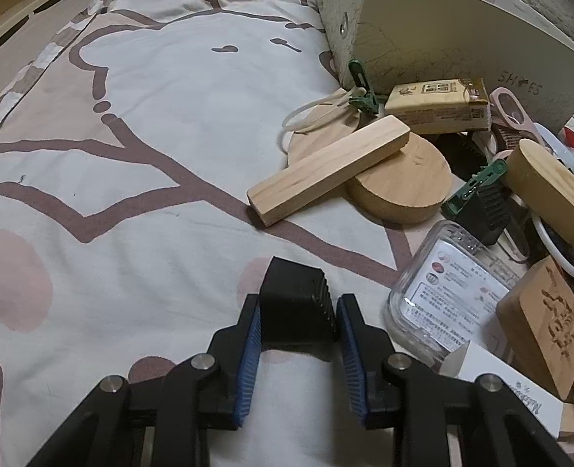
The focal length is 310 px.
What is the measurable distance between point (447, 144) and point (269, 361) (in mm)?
184

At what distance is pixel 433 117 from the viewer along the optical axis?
0.178m

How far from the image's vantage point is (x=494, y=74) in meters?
0.207

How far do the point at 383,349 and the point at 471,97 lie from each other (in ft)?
0.554

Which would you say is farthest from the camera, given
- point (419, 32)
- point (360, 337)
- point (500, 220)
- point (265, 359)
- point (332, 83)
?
point (332, 83)

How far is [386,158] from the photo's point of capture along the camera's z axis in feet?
0.547

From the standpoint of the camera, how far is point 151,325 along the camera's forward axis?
0.112 m

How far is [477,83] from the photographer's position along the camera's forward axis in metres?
0.169

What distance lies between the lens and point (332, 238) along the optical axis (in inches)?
5.87

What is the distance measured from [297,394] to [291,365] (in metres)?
0.012

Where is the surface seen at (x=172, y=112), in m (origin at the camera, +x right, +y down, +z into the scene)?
(-0.079, -0.082, 0.188)

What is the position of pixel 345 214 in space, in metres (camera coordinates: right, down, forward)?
(0.031, -0.010, 0.159)

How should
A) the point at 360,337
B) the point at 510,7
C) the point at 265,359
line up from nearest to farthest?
the point at 360,337, the point at 265,359, the point at 510,7

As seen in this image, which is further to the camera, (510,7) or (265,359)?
(510,7)

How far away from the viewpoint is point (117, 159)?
0.156 metres

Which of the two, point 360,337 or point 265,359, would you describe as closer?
point 360,337

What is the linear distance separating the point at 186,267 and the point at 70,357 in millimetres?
68

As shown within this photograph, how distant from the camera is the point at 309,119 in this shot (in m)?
0.180

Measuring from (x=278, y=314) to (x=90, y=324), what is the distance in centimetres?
8.0

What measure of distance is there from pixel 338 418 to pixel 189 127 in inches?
7.13

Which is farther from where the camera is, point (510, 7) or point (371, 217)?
point (510, 7)

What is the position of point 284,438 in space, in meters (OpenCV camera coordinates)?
(-0.002, 0.077, 0.096)

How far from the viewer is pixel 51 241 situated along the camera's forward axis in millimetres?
118
